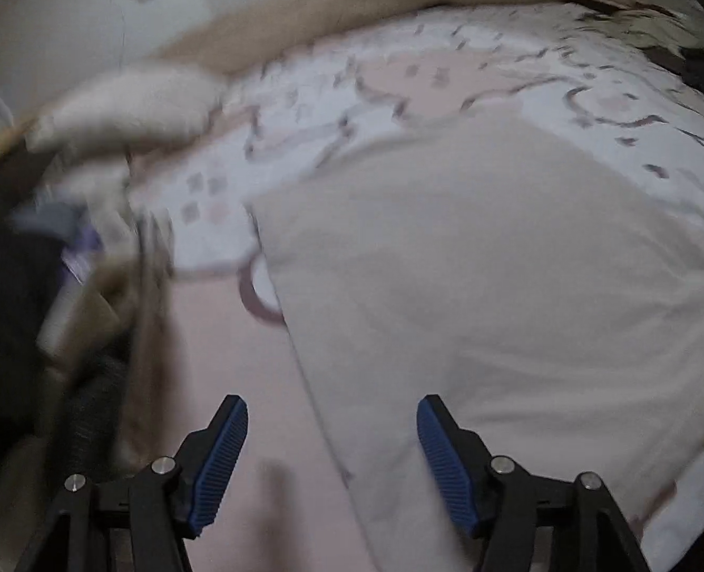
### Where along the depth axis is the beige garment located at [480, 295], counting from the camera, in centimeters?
16.5

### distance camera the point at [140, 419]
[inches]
5.7

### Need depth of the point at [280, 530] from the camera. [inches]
4.3

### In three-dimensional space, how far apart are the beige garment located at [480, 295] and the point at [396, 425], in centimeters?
8.2

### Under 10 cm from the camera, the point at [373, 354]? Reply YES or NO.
NO.

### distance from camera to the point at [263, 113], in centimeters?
48.2

